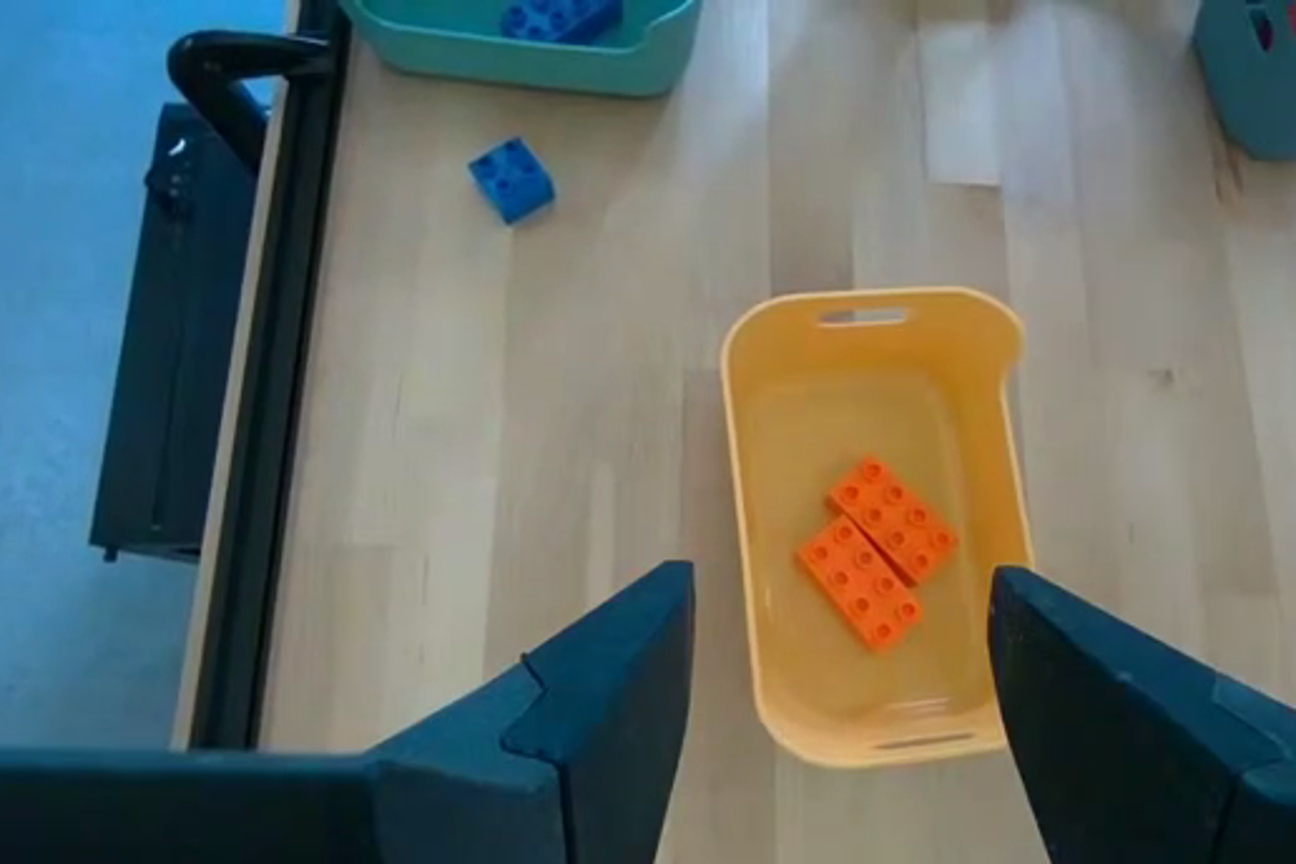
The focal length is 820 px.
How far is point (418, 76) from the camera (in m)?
0.471
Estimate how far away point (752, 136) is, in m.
0.487
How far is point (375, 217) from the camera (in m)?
0.447
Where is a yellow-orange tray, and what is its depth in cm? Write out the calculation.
Pixel: (777, 378)
Edge pixels: (739, 533), (1026, 523)
Span in pixels = sqrt((1026 - 739)**2 + (533 - 523)**2) = 287 px
Real span ~ 14.3 cm
Depth = focal length * real span / span in pixels = 820 * 14.3 / 287 = 40.9 cm
